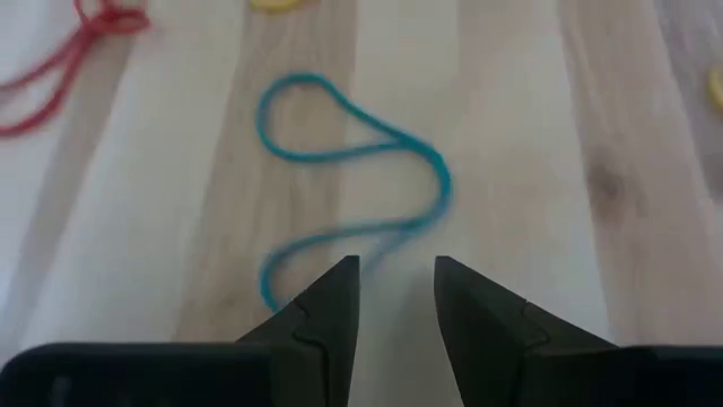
Relative to the camera, pixel (262, 175) sits at a depth of 0.127 m.
The estimated depth of pixel (142, 40) from the camera is 0.148 m.
In this image, the depth of pixel (430, 276) is roughly 0.115 m.
